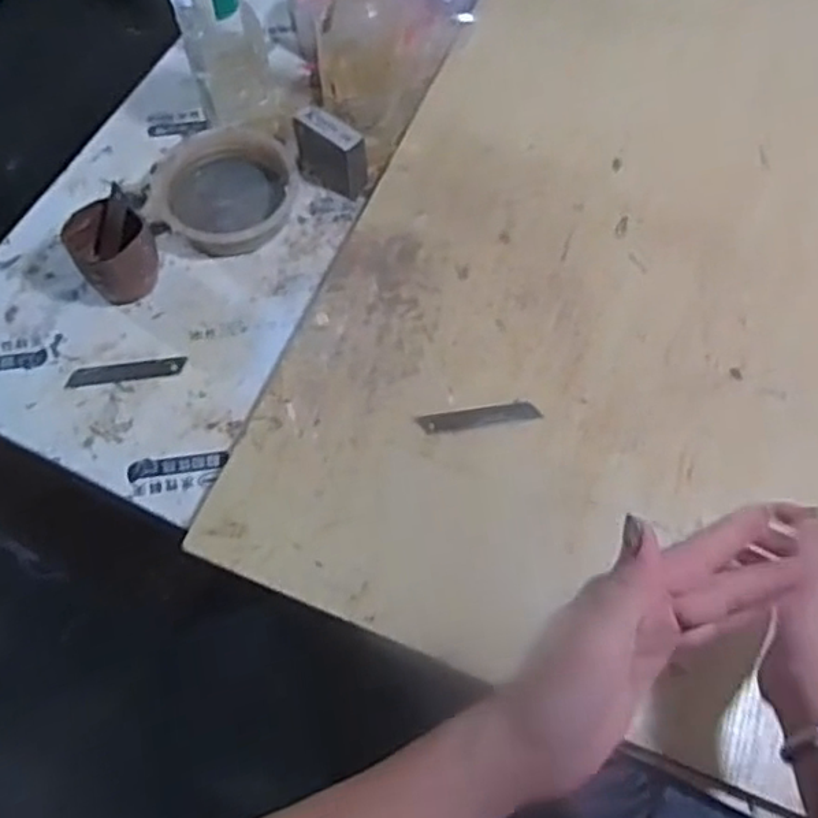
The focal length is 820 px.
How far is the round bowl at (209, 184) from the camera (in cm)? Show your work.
Edges: (148, 193), (297, 193)
Physical size ≈ 13.7 cm
Apparent size = 297 - 148 = 149 px
Depth = focal length * physical size / apparent size = 820 * 13.7 / 149 = 75.4 cm
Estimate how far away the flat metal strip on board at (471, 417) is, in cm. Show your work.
Edges: (419, 427), (537, 408)
Physical size ≈ 9.7 cm
Apparent size = sqrt((537 - 419)^2 + (427 - 408)^2) = 120 px
Depth = focal length * physical size / apparent size = 820 * 9.7 / 120 = 66.3 cm
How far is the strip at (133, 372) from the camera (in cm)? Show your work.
Edges: (68, 379), (184, 365)
Physical size ≈ 10.0 cm
Apparent size = sqrt((184 - 68)^2 + (379 - 365)^2) = 117 px
Depth = focal length * physical size / apparent size = 820 * 10.0 / 117 = 70.1 cm
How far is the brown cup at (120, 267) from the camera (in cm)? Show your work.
Edges: (85, 205), (146, 296)
Physical size ≈ 9.5 cm
Apparent size = sqrt((146 - 85)^2 + (296 - 205)^2) = 110 px
Depth = focal length * physical size / apparent size = 820 * 9.5 / 110 = 70.8 cm
